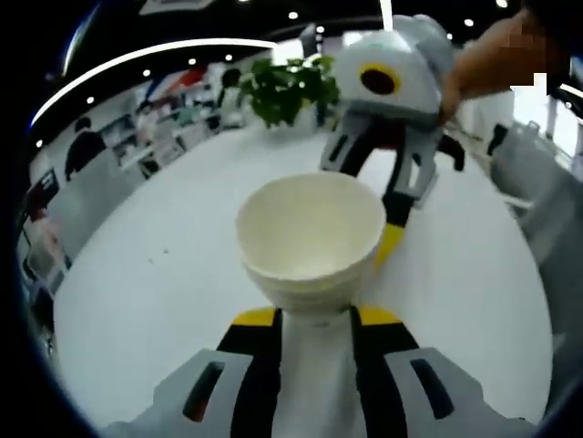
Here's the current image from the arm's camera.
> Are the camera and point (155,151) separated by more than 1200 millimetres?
Yes
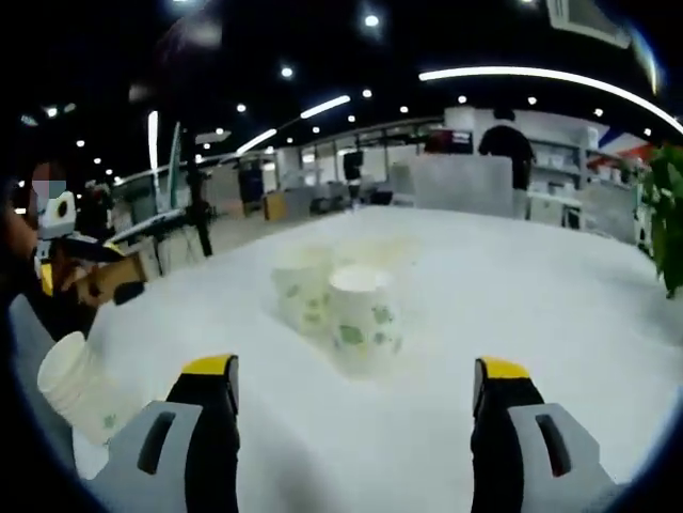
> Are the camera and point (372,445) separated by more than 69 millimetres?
Yes
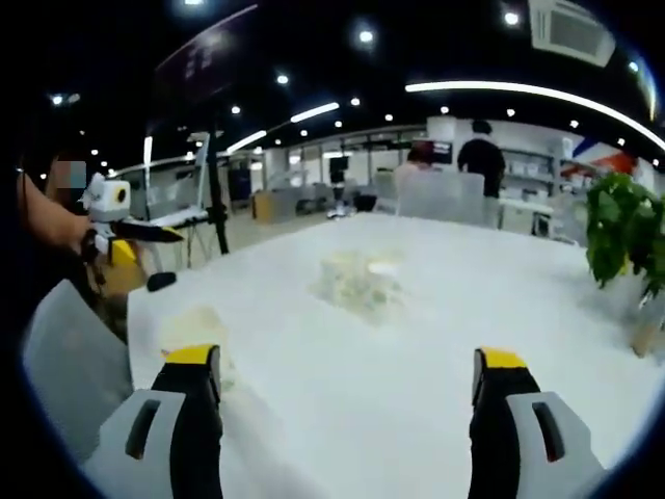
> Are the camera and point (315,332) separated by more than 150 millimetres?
Yes
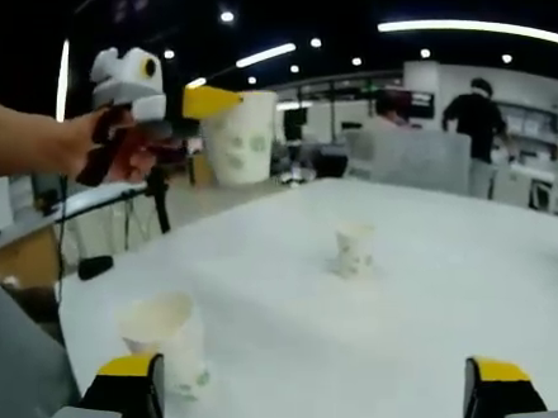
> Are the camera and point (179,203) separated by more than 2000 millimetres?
Yes
